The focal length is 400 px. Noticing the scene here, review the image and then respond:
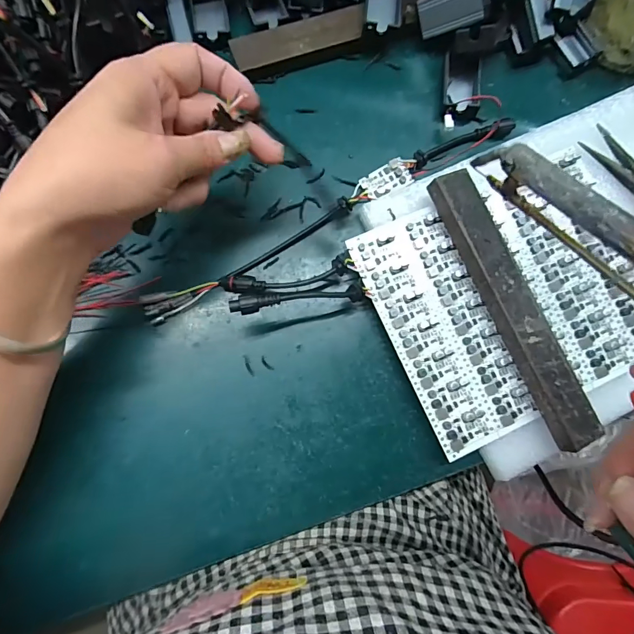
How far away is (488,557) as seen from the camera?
1.089ft

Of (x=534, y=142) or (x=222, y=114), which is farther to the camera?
(x=534, y=142)

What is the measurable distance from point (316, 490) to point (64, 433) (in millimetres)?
181

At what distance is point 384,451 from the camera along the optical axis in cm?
29.6

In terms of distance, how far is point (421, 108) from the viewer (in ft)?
1.111

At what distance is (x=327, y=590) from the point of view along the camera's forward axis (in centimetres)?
20.0

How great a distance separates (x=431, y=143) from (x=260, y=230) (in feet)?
0.515

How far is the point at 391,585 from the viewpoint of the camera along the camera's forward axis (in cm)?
20.7

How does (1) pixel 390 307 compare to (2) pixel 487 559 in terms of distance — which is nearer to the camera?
(1) pixel 390 307

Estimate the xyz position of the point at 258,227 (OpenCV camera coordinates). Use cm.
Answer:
(-4.7, -7.1, 31.9)

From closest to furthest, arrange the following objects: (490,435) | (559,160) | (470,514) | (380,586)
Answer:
(380,586), (490,435), (559,160), (470,514)

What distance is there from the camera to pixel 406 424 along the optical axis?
0.301 m

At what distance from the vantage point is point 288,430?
0.294 meters

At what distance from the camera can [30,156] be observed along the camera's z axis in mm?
181

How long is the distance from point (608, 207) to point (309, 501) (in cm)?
24.8

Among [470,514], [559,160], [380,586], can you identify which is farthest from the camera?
[470,514]

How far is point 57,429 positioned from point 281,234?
0.700 feet

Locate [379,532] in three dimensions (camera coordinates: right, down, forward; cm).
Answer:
(4.7, 16.3, 30.5)

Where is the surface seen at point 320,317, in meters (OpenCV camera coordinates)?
(0.003, 0.000, 0.310)

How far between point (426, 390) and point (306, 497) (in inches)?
4.52

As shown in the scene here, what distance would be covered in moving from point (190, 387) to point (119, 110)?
0.596ft

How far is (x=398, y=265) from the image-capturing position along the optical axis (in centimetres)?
29.9
